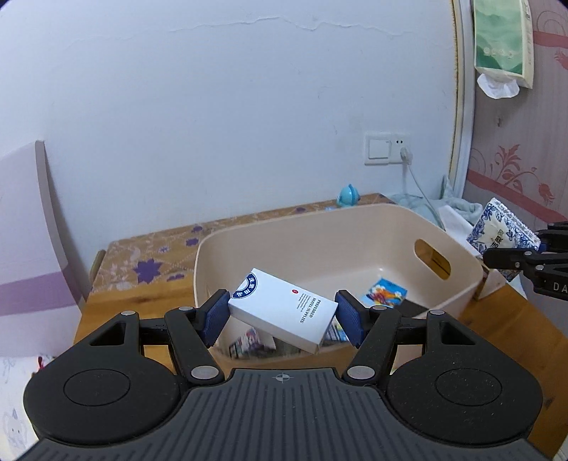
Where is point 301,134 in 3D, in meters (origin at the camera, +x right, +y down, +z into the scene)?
(0.045, -0.234, 0.595)

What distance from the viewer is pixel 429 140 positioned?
72.4cm

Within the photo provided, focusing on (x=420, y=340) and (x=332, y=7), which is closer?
(x=420, y=340)

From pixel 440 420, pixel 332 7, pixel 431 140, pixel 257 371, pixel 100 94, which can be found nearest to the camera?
pixel 440 420

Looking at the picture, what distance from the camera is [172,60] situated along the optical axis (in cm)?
42.5

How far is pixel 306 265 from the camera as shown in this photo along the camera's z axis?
1.270 feet

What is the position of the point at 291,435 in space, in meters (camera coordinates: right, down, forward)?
(0.002, 0.040, 0.041)

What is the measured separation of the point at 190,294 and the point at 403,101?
721 mm

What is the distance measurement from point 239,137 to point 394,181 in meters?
0.478

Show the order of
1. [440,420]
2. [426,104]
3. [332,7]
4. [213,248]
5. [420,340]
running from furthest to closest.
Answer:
[426,104], [332,7], [213,248], [420,340], [440,420]

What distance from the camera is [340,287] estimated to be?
1.289ft

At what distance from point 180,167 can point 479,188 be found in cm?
92.2

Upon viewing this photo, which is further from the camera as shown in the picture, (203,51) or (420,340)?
(203,51)

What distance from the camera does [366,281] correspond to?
1.311 ft

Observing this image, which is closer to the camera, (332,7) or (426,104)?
(332,7)

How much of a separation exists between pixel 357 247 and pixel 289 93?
37.9 centimetres

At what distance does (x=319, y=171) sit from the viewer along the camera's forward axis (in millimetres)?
655

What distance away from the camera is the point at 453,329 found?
7.6 centimetres

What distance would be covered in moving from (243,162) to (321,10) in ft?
1.385

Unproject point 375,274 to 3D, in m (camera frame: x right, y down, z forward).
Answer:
(0.151, 0.067, 0.410)

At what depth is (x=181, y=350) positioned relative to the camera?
0.071 metres

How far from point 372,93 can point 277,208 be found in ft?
1.302

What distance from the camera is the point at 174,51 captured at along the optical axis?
0.416m
